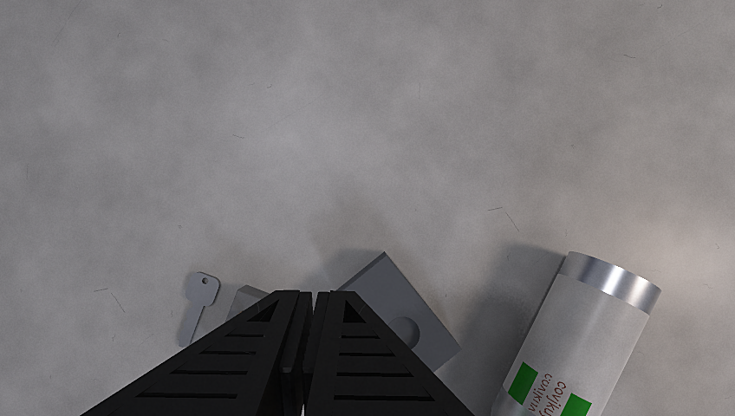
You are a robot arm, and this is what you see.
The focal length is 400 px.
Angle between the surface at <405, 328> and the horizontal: 0°
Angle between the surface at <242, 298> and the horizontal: 1°
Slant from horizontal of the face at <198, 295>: 0°
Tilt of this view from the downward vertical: 1°
